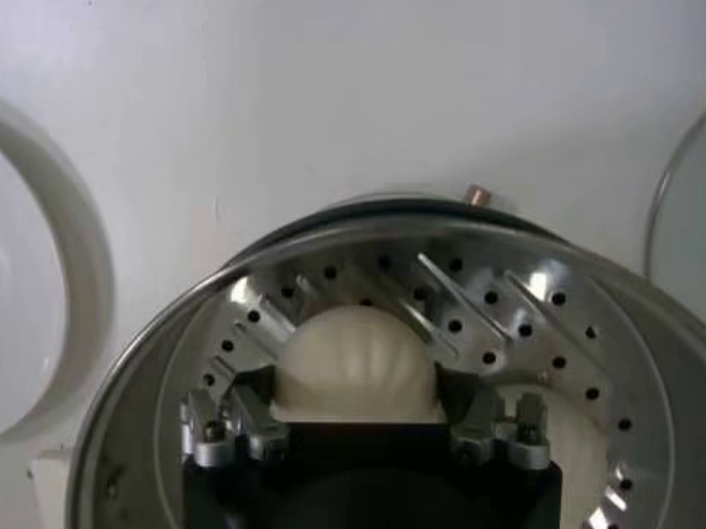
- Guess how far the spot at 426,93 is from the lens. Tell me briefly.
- I'd estimate 14.2 inches.
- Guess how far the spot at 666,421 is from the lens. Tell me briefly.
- I'd estimate 9.7 inches.
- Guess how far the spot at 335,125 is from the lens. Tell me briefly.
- I'd estimate 14.5 inches.
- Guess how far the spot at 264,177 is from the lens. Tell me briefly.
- I'd estimate 14.9 inches.
